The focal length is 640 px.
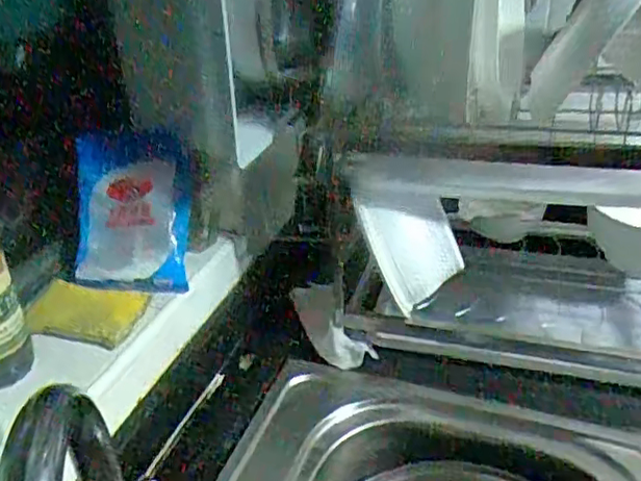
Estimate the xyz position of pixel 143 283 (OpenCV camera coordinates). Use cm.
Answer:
(-19.6, 4.8, 69.8)

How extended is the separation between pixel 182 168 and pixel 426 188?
282 mm

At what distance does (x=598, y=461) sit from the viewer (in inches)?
25.23

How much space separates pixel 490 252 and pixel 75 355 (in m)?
0.522

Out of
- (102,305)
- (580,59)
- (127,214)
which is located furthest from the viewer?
(127,214)

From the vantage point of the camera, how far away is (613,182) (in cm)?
58.4

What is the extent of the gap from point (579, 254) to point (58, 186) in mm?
638

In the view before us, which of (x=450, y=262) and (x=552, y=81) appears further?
(x=450, y=262)

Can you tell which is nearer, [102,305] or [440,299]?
[102,305]

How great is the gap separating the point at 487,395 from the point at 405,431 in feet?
0.336

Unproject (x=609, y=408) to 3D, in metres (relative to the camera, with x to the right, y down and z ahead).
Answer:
(0.295, 0.172, 0.676)

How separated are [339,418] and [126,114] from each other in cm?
40.7

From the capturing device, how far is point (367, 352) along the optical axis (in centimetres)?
76.5

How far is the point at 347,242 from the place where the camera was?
0.712 m

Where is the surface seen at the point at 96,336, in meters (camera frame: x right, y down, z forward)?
(-0.221, 0.095, 0.619)

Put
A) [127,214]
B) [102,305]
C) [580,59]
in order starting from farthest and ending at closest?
[127,214]
[102,305]
[580,59]

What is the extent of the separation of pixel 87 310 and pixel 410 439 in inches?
14.50

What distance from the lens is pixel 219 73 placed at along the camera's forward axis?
61.8cm

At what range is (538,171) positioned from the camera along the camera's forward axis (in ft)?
2.012

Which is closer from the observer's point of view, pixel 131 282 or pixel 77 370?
pixel 77 370

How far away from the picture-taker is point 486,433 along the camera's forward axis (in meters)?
0.683

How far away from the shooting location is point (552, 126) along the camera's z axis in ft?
2.224

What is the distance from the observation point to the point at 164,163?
72.6 centimetres
